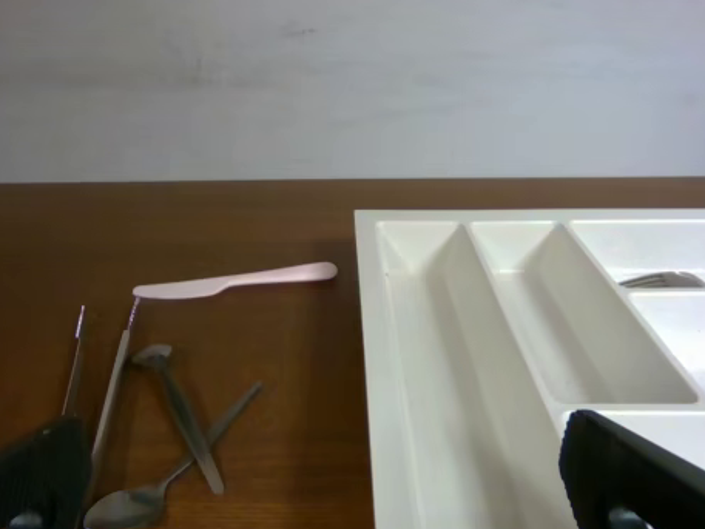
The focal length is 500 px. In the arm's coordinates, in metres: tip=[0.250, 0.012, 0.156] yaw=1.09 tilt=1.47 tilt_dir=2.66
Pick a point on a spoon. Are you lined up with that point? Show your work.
Spoon: at (127, 509)
Spot straight below the gripper: below the image
Error right in the image ≈ -0.105 m
Error up in the image ≈ 0.089 m
Image right, in the arm's axes = (cos(yaw), sin(yaw)) = (cos(1.09), sin(1.09)) = (0.462, 0.887)
Image up, in the arm's axes = (-sin(yaw), cos(yaw)) = (-0.887, 0.462)
Move = error right · image right + error up · image up = -0.105 · (0.462, 0.887) + 0.089 · (-0.887, 0.462) = (-0.127, -0.052) m
New position = tip + move = (0.250, 0.012) + (-0.127, -0.052) = (0.123, -0.040) m
Length of the move = √((-0.127)² + (-0.052)²) = 0.137 m
Lined up (within 0.02 m)? 0.137 ≥ 0.02, so no
